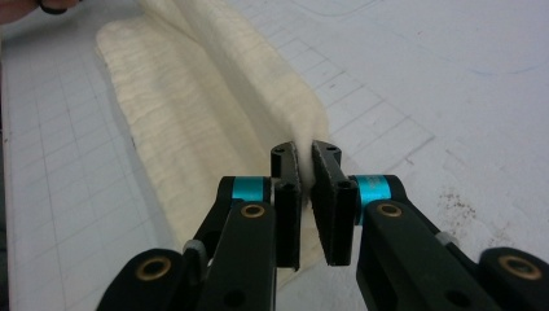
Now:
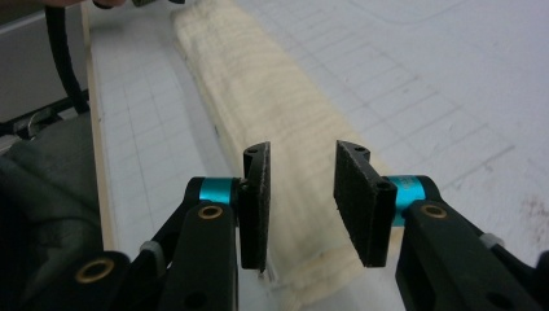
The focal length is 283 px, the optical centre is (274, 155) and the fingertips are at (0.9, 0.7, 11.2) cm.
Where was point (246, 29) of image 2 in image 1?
[175, 27]
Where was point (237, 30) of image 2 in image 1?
[165, 30]
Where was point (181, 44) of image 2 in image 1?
[102, 49]
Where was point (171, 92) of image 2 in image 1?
[89, 103]
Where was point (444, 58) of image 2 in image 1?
[371, 50]
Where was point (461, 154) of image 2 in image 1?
[384, 149]
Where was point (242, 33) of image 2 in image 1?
[170, 32]
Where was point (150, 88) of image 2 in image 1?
[66, 101]
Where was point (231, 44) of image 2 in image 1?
[157, 46]
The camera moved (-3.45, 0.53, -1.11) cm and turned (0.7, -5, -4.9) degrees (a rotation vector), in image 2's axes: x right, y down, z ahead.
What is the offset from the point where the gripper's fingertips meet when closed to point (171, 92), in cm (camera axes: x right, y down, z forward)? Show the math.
In image 1: (89, 103)
Lens distortion: small
With the camera's turn undone = (89, 103) rotated by (-0.7, 5, 4.9) degrees = (127, 95)
Disparity in x = 127 - 171 = -44 px
Pixels from centre = 127 - 274 = -147 px
Depth = (focal length * move right - pixels from centre * move ahead) / disparity = (283 * (-3.45) - (-147) * (-1.11)) / (-44) = (-976.35 - 163.17) / (-44) = -1139.52 / (-44) = 25.9 cm
Right of the camera = (x - centre x) * depth / focal length = (171 - 274) * 25.9 / 283 = -9.4 cm
Down from the camera = (y - centre y) * depth / focal length = (92 - 155) * 25.9 / 283 = -5.8 cm
From the fingertips = (right, down, depth) - fingertips = (-9.4, -5.8, 25.9) - (0.9, 0.7, 11.2) = (-10.3, -6.5, 14.7) cm
Is that point where the fingertips would close? no
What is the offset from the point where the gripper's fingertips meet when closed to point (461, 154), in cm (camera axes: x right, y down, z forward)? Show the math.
In image 1: (384, 149)
Lens distortion: small
With the camera's turn undone = (384, 149) rotated by (-0.7, 5, 4.9) degrees = (413, 163)
Disparity in x = 413 - 461 = -48 px
Pixels from centre = 413 - 274 = 139 px
Depth = (focal length * move right - pixels from centre * move ahead) / disparity = (283 * (-3.45) - 139 * (-1.11)) / (-48) = (-976.35 - (-154.29)) / (-48) = -822.06 / (-48) = 17.1 cm
Right of the camera: about 11.5 cm
Down from the camera: about 0.0 cm
From the fingertips = (right, down, depth) - fingertips = (11.5, 0.0, 17.1) - (0.9, 0.7, 11.2) = (10.6, -0.7, 5.9) cm
Is that point where the fingertips would close? no
